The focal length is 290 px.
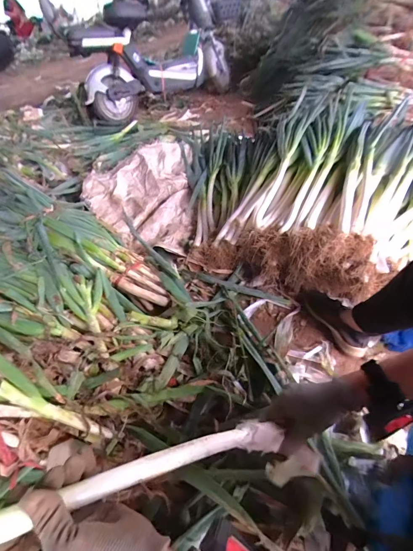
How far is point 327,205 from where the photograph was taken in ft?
3.184

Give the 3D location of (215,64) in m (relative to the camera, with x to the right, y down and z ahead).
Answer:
(0.079, -1.772, 2.415)

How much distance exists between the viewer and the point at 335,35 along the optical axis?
5.970 feet

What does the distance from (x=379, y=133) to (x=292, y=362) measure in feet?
2.973

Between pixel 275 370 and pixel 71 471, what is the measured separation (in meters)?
0.594

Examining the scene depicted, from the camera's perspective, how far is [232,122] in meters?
1.941

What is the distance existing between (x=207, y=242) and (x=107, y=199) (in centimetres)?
57.2

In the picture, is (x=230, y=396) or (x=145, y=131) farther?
(x=145, y=131)

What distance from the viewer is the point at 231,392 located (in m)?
0.726

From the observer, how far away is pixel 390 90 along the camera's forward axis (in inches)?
66.84

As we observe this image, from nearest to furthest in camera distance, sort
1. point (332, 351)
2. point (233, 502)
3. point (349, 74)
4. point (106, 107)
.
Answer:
1. point (233, 502)
2. point (332, 351)
3. point (349, 74)
4. point (106, 107)

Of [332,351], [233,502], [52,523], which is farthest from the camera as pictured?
[332,351]

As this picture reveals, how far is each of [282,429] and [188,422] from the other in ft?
1.235

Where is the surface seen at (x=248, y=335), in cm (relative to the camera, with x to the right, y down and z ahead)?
(12.6, 18.0, 86.3)

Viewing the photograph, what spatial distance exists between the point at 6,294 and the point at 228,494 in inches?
28.82

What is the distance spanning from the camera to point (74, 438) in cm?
65.1

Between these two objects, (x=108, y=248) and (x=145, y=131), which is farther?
(x=145, y=131)

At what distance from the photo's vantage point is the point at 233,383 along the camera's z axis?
73.9 centimetres

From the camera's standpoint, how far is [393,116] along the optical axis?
113.8 centimetres

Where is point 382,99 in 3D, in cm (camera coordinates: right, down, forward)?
(102.6, -103.1, 168.0)

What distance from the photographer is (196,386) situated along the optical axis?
0.729 m

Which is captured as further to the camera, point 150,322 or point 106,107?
point 106,107

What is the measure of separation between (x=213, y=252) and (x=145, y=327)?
395 mm
